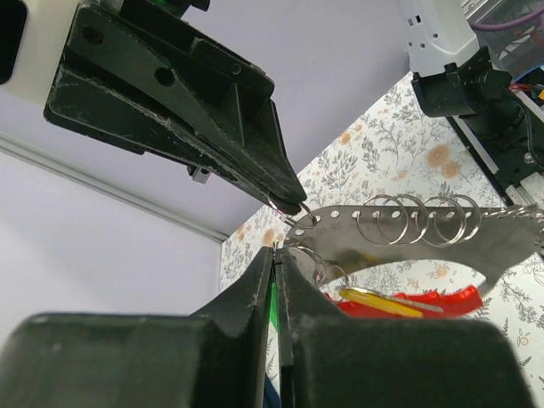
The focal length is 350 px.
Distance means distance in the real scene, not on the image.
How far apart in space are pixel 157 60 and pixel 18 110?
0.83m

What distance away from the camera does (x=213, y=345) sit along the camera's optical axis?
0.04 metres

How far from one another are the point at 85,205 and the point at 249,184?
34.20 inches

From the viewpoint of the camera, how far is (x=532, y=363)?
0.34 metres

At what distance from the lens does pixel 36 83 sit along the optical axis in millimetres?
160

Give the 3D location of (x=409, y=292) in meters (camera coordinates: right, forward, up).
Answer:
(0.198, 0.491, -0.128)

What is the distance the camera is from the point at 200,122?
152 millimetres

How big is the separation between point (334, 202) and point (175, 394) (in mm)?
700

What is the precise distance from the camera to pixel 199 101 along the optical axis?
0.500ft

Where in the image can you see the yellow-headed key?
[383,304]

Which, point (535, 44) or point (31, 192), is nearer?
point (535, 44)

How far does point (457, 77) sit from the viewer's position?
391mm

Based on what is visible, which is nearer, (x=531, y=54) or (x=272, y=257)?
(x=272, y=257)

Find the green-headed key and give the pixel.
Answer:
[274,307]

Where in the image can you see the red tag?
[454, 301]

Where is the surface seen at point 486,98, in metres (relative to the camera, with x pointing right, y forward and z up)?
(0.251, 0.399, 0.123)

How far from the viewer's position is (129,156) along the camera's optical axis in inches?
34.88

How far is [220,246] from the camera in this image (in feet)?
3.61

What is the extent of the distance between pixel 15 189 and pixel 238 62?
0.83 meters

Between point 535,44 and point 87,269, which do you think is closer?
point 535,44
